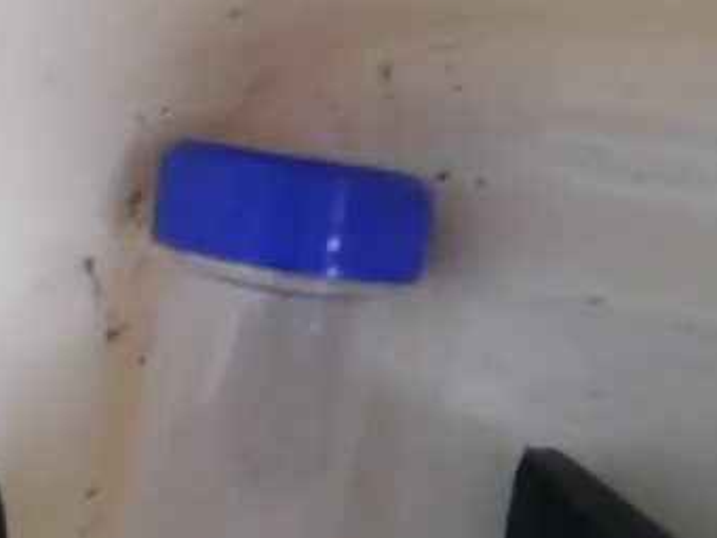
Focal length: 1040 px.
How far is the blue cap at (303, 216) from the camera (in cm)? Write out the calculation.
Physical span ≈ 2.9 cm
Opposite edges: (156, 194), (429, 235)
Apparent span = √((429 - 156)² + (235 - 194)²) = 276 px
Depth = focal length · physical span / apparent span = 1040 · 2.9 / 276 = 10.9 cm
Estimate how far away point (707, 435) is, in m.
0.105
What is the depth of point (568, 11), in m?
0.109
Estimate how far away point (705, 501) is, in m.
0.105
